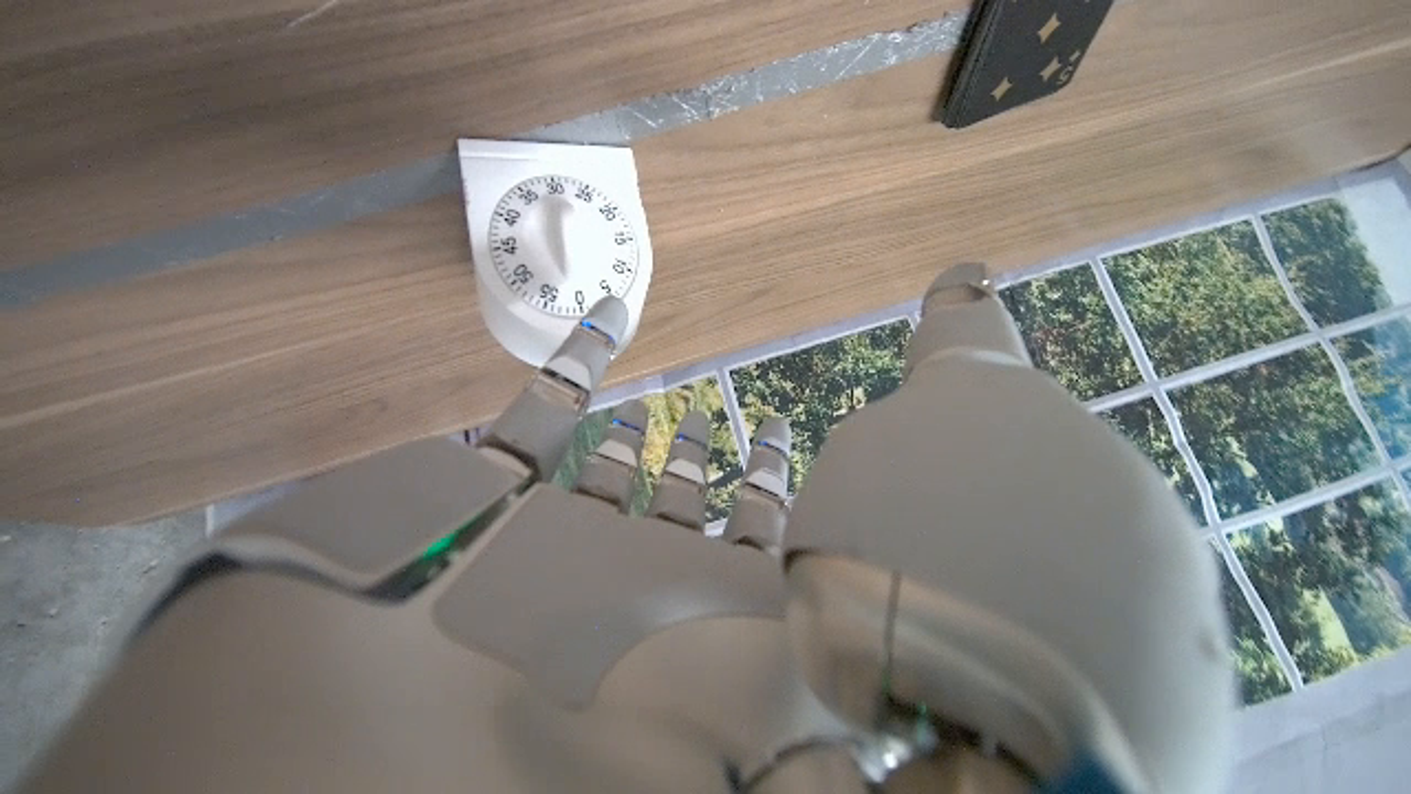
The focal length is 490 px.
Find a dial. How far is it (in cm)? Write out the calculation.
Pixel: (556, 239)
Edge pixels: (499, 275), (626, 212)
Size in pixels = sqrt((626 - 499)^2 + (275 - 212)^2) = 142 px
True size: about 6.4 cm
Distance from the camera = focal length * true size / size in pixels = 490 * 6.4 / 142 = 22.1 cm
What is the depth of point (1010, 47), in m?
0.24
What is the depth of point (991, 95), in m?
0.27
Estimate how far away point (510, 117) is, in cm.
21.4
